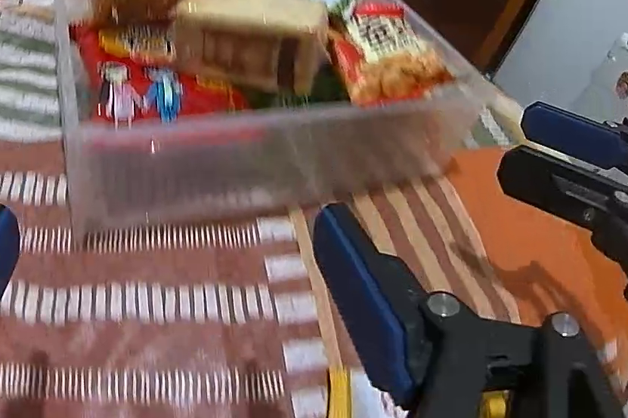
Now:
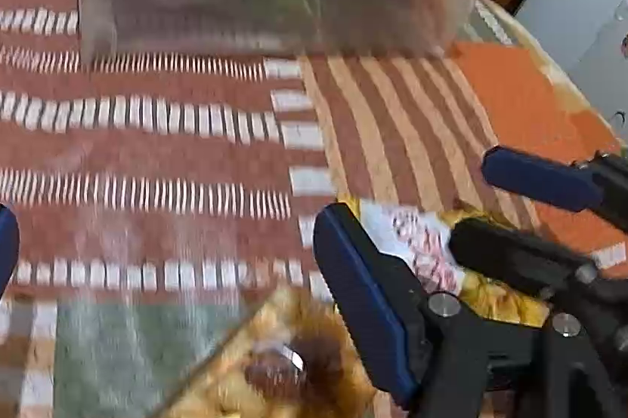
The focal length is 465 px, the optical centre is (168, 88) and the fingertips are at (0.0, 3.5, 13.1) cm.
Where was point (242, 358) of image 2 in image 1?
out of view
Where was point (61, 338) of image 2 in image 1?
out of view
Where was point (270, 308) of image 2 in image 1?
out of view
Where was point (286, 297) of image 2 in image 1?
out of view
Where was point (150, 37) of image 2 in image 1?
[142, 209]
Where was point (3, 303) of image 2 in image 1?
out of view
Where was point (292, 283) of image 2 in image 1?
out of view
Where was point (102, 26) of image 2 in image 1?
[92, 211]
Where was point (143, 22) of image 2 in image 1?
[133, 193]
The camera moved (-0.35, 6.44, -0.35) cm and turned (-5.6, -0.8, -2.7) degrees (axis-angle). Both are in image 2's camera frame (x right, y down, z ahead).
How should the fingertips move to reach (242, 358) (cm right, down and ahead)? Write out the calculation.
Same point in image 1: out of view, so can't triangulate
Estimated depth ≈ 11.1 cm
Right of the camera ≈ 2.0 cm
Down from the camera ≈ 7.4 cm
From the fingertips = (right, down, depth) − fingertips = (2.0, 7.4, 11.1) − (0.0, 3.5, 13.1) = (2.0, 3.9, -2.0) cm
Between the fingers? no
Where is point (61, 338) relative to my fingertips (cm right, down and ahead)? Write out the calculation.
Same point in image 1: out of view, so can't triangulate
Estimated depth ≈ 13.7 cm
Right of the camera ≈ -3.6 cm
Down from the camera ≈ 8.4 cm
From the fingertips = (right, down, depth) − fingertips = (-3.6, 8.4, 13.7) − (0.0, 3.5, 13.1) = (-3.6, 4.9, 0.6) cm
Between the fingers? no
